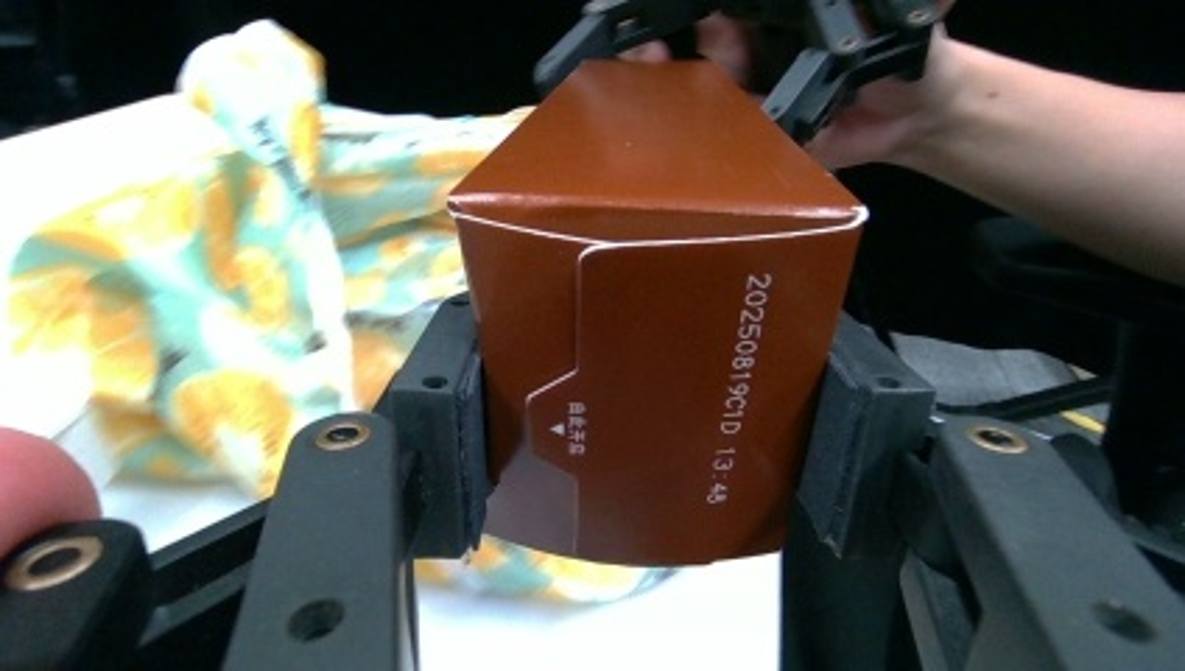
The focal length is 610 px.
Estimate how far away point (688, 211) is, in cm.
7.0
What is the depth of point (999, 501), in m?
0.061
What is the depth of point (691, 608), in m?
0.195
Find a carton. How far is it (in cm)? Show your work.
Position in the image: (655, 348)
Endpoints: (476, 311), (839, 311)
Size in the image = 839 - 476 = 363 px
Physical size ≈ 4.7 cm
Distance = focal length × physical size / size in the image = 610 × 4.7 / 363 = 7.9 cm
